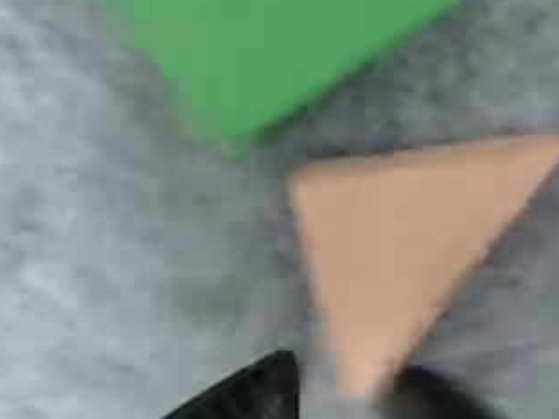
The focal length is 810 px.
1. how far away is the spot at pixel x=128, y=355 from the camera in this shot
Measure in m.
0.126
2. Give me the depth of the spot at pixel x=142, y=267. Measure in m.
0.121
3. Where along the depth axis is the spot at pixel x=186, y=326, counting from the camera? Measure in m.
0.123
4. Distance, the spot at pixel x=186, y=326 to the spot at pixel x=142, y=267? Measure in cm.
1.1
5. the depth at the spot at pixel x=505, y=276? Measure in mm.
112
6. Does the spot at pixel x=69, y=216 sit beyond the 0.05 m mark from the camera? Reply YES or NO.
YES
